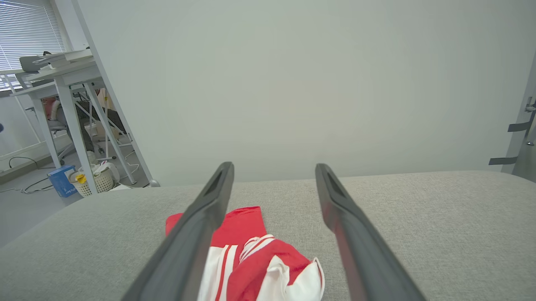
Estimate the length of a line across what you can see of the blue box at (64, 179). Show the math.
True span ≈ 18.4 cm
Endpoints: (59, 168), (72, 194)
Span in the image = √((72 − 59)² + (194 − 168)²) = 29 px
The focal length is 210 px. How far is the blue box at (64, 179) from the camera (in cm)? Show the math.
Depth = focal length × true span ÷ span in the image = 210 × 18.4 ÷ 29 = 133.2 cm
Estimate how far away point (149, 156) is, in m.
0.77
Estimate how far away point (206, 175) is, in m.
0.73
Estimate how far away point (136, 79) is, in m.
0.64
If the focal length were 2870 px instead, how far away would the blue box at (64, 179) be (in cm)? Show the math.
Depth = focal length × true span ÷ span in the image = 2870 × 18.4 ÷ 29 = 1821.0 cm
